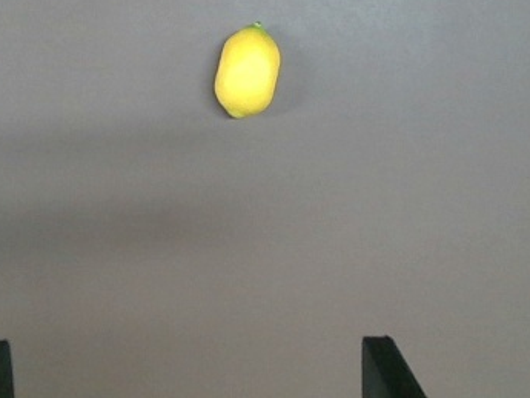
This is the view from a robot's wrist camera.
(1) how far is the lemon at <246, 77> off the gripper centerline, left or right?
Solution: 3.2 cm to the right
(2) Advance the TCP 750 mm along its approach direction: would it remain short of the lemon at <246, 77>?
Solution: no
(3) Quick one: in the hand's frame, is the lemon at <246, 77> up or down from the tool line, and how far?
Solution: 6.3 cm up
